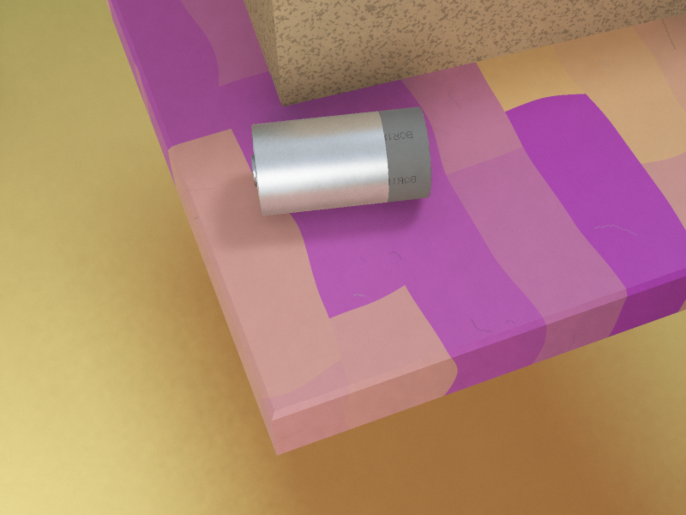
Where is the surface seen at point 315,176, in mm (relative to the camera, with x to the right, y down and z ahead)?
(-9, -28, 372)

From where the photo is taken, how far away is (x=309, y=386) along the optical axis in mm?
354

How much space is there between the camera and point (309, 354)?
36.1 cm

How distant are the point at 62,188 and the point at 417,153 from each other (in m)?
1.097

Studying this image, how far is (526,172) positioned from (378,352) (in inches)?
3.80

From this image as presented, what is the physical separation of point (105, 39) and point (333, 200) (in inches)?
49.69

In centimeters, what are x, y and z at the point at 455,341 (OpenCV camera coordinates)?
(3.8, 2.8, 36.3)

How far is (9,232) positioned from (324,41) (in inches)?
40.92

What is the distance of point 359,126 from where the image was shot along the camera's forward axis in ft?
1.232

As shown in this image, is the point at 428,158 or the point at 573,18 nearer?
the point at 428,158

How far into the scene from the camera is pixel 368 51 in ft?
1.366

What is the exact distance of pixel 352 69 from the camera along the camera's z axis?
42.2 cm

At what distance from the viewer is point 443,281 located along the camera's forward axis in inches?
14.83

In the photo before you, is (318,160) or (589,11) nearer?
(318,160)

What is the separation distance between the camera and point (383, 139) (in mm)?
373

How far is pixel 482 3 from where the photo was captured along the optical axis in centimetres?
41.4

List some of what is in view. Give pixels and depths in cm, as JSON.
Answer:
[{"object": "battery", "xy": [341, 160], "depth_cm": 37.2}]

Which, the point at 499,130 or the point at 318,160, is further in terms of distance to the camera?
the point at 499,130
